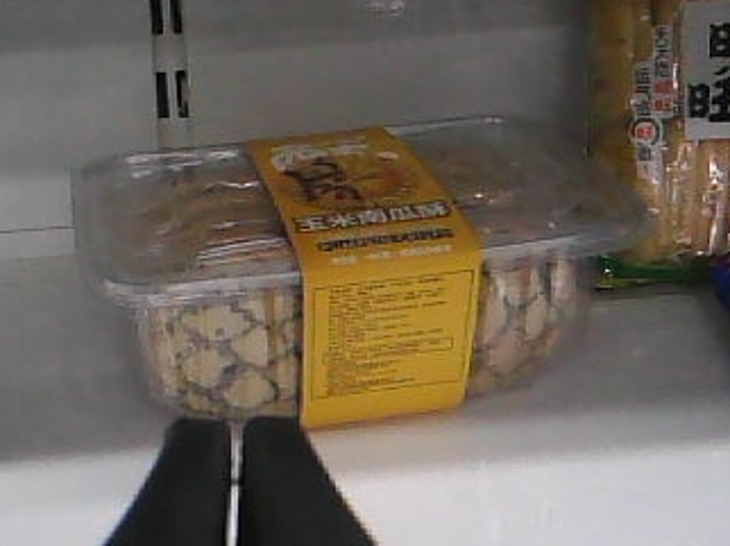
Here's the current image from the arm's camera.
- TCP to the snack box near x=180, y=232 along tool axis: 35.3 cm
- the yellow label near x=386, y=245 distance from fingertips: 33.6 cm
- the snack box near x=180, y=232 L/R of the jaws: Left
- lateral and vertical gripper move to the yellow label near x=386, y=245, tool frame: Right 6.2 cm, then down 10.1 cm
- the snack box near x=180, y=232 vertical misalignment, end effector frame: Down 11.0 cm
